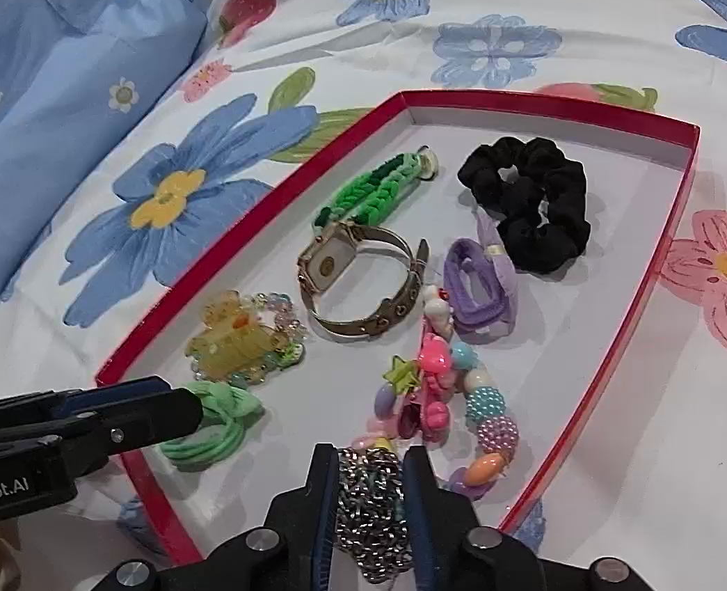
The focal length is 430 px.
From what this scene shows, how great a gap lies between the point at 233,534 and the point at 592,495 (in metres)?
0.132

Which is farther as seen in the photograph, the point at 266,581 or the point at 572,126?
the point at 572,126

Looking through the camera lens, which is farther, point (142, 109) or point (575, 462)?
point (142, 109)

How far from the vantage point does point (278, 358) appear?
0.637ft

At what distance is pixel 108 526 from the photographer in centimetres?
15.3

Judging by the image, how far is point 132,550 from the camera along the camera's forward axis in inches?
5.64

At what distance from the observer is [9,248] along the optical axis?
0.417 m

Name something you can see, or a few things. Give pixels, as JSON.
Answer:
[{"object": "blue pillow", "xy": [5, 78]}, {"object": "shallow red-rimmed tray", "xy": [659, 218]}, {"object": "silver chain", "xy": [371, 510]}, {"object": "bright bead string", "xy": [458, 413]}]

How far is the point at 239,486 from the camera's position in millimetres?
158

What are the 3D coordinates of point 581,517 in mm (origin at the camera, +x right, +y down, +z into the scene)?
(67, 65, 104)

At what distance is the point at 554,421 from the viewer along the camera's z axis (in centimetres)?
12.8

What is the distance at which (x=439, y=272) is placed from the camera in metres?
0.194

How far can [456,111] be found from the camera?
0.900 ft

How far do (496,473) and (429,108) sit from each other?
256 mm

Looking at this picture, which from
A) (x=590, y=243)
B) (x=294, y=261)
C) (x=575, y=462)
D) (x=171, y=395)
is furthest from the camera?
(x=294, y=261)

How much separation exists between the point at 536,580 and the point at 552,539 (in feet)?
0.183

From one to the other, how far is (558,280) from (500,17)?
286 mm

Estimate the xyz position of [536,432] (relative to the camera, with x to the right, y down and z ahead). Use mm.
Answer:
(57, 44, 128)
